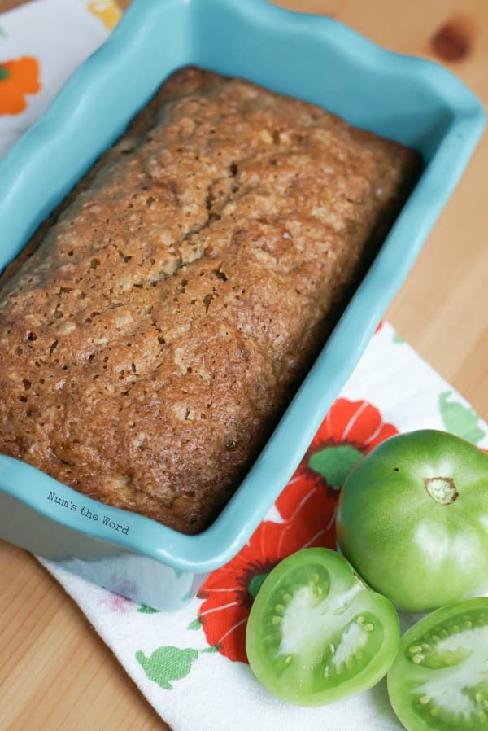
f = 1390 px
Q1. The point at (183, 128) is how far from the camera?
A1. About 65.8 centimeters from the camera.

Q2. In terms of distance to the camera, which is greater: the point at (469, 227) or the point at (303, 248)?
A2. The point at (469, 227) is the more distant one.

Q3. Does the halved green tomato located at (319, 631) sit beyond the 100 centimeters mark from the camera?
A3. no

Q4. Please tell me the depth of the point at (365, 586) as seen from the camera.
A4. Close to 59.2 centimeters.

